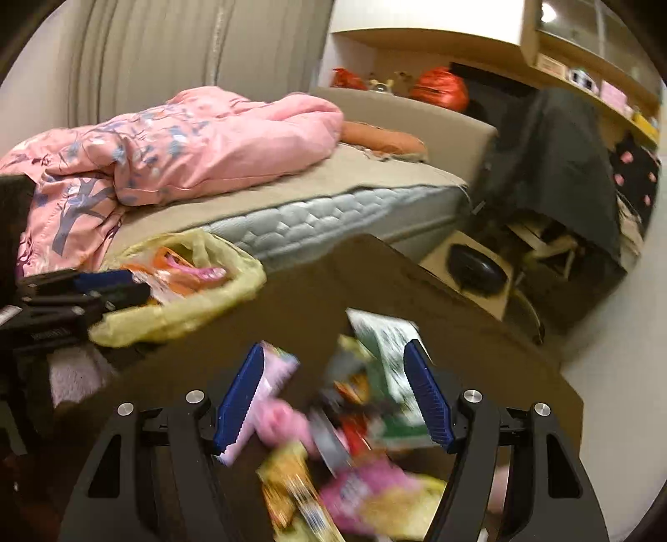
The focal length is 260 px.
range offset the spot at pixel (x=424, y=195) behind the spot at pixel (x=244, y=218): 13in
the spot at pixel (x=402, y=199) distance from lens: 29in
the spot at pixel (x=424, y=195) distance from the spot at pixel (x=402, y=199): 5in
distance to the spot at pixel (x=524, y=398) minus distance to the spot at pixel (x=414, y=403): 3in
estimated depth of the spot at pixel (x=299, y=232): 21in
